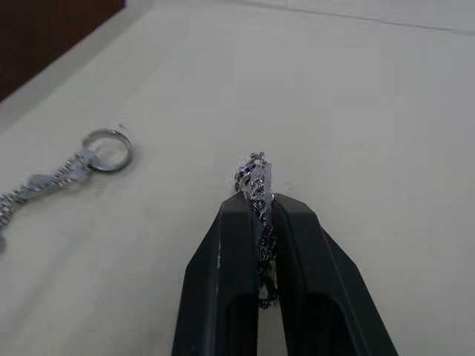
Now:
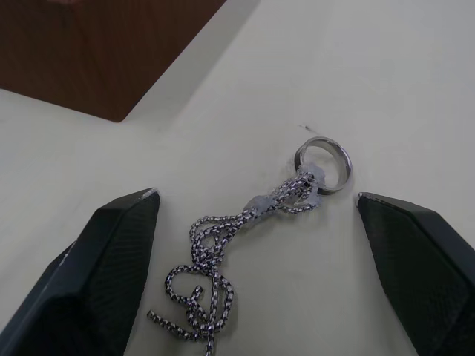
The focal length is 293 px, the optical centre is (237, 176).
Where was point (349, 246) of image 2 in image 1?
[110, 211]
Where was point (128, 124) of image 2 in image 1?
out of view
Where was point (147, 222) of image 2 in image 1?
on the gripper
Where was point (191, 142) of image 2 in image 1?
[17, 138]
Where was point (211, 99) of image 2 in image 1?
[51, 105]
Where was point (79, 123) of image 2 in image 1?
out of view
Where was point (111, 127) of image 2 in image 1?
out of view
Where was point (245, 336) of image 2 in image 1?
out of view
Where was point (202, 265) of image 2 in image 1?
out of view
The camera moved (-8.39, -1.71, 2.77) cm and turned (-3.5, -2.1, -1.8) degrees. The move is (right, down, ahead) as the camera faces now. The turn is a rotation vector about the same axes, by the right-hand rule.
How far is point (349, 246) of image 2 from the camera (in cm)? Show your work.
Same point in image 1: (110, 211)
Lens distortion: small
With the camera's turn undone = (110, 211) rotated by (3.5, 2.1, 1.8) degrees = (122, 189)
Parallax in x = 122 - 349 = -227 px
Pixels from centre = 122 - 237 = -115 px
Depth = (focal length · move right - pixels from centre · move ahead) / parallax = (293 · (-8.39) - (-115) · 2.77) / (-227) = (-2458.27 - (-318.55)) / (-227) = -2139.72 / (-227) = 9.4 cm
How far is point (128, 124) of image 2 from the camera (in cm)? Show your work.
Same point in image 1: out of view, so can't triangulate
Depth by eye ≈ 12.1 cm
